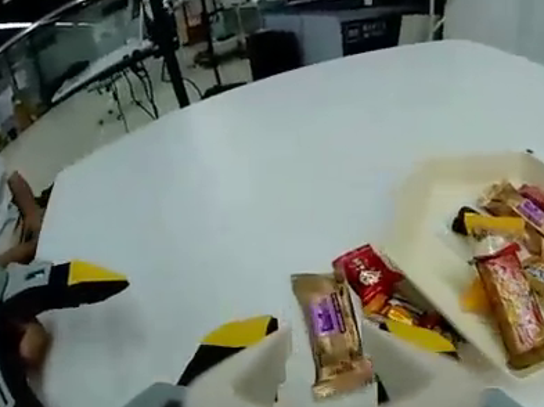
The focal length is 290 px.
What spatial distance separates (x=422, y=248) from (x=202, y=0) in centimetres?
258.9

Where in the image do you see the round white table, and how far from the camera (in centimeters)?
[278, 148], 34.5 centimeters

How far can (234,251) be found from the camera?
240mm

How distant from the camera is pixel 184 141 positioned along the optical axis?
411 millimetres

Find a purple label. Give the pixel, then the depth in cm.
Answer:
(331, 331), 15.4 cm

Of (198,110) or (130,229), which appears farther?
(198,110)

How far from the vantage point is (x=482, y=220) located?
0.175m

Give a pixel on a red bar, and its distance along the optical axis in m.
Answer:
(367, 272), 0.184 m

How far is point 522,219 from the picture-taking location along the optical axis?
0.525 ft

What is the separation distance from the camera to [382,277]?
17.9 centimetres

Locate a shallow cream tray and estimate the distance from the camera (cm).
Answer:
(442, 215), 20.8 cm

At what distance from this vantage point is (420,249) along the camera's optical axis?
0.189 metres

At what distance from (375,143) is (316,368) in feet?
0.844

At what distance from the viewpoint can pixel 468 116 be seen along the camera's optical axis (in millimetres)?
330

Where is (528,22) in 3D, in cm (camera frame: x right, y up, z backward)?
(184.5, 137.2, -122.6)

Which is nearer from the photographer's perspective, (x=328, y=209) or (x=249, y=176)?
(x=328, y=209)

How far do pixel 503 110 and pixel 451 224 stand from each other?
11.94 inches

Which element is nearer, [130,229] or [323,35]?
[130,229]

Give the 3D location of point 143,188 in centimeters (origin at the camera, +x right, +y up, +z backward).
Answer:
(-16.2, 1.6, -34.1)

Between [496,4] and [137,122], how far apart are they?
130.87 inches

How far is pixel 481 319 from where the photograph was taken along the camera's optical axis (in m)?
0.137
